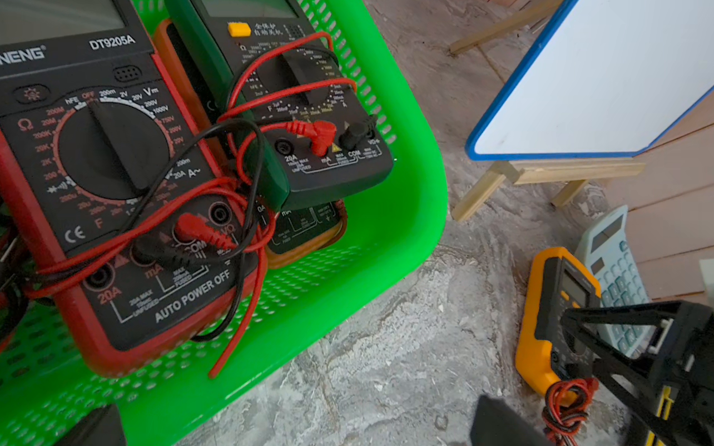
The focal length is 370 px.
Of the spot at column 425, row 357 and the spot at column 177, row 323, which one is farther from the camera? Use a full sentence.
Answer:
Checking the spot at column 177, row 323 against the spot at column 425, row 357, the farther from the camera turns out to be the spot at column 425, row 357.
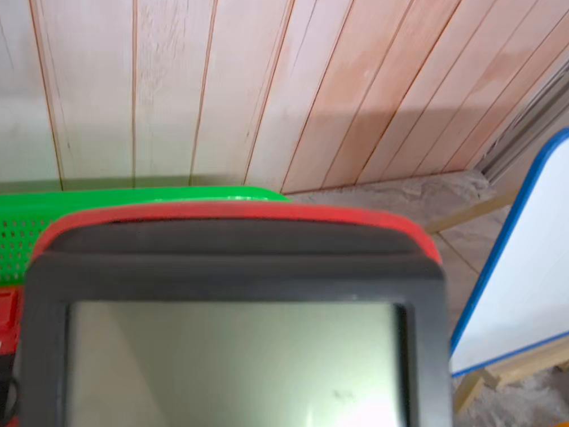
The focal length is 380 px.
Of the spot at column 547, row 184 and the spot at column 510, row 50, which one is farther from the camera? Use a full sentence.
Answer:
Checking the spot at column 510, row 50 against the spot at column 547, row 184, the farther from the camera turns out to be the spot at column 510, row 50.
